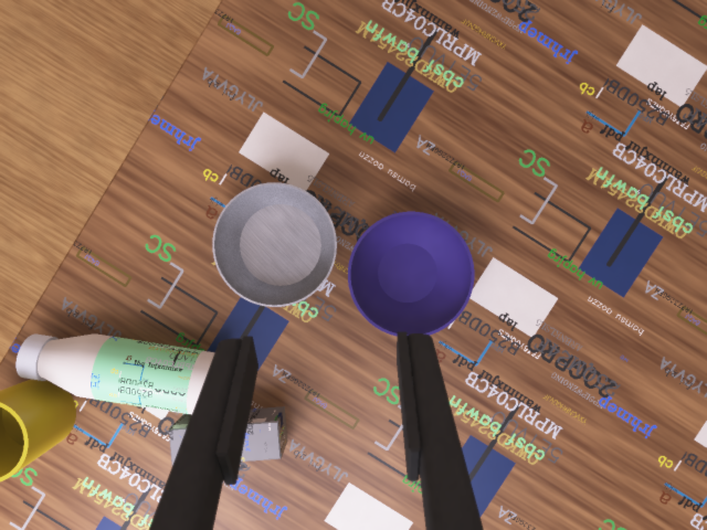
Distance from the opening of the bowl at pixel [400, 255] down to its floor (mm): 25
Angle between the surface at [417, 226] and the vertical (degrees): 43
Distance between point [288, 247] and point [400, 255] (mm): 79
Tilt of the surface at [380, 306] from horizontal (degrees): 42
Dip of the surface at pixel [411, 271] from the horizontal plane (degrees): 0
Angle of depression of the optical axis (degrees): 88
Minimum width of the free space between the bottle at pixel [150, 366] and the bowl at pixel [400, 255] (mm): 96
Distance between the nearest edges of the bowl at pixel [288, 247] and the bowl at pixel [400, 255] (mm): 10
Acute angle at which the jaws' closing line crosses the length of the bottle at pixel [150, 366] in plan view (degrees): 11
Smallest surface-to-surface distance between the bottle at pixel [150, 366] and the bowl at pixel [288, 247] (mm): 43
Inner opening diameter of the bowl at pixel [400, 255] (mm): 80
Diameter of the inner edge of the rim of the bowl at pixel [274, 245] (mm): 79
